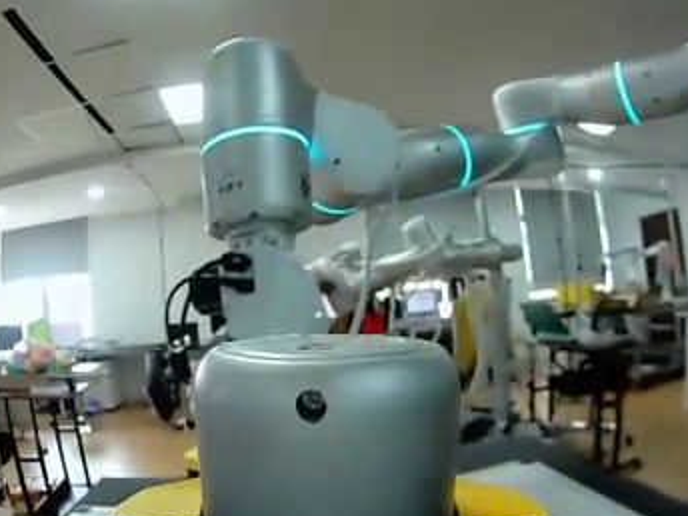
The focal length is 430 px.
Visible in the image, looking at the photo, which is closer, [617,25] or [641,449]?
[641,449]

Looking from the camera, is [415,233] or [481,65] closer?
[415,233]

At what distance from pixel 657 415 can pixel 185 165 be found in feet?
15.083

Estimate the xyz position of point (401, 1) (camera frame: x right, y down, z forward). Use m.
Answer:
(0.325, -1.481, 2.092)

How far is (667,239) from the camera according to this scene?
13.343 feet

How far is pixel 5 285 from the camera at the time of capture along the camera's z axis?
3.833 meters

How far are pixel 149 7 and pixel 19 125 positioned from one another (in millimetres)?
1675

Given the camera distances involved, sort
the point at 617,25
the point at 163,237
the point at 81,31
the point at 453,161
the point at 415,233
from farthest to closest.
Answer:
the point at 163,237
the point at 617,25
the point at 81,31
the point at 415,233
the point at 453,161

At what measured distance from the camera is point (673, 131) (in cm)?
346.9

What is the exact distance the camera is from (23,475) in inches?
53.09

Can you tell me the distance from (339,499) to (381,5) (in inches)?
100.91

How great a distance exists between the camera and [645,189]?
4222 mm

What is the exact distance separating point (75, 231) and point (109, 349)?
142.5 centimetres

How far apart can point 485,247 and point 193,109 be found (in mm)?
2411

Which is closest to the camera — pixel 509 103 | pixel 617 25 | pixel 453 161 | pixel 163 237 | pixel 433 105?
pixel 453 161

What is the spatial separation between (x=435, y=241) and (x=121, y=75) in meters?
2.357

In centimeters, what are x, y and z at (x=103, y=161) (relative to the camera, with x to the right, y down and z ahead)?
(-224.7, -96.5, 346.1)

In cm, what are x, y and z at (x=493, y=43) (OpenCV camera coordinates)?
(100.3, -148.4, 249.5)

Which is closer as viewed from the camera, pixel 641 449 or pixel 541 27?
pixel 641 449

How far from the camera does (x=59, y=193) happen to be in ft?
12.339

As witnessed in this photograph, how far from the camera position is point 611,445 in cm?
188.0

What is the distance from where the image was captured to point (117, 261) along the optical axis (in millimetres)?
4256

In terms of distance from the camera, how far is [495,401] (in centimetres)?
201.7
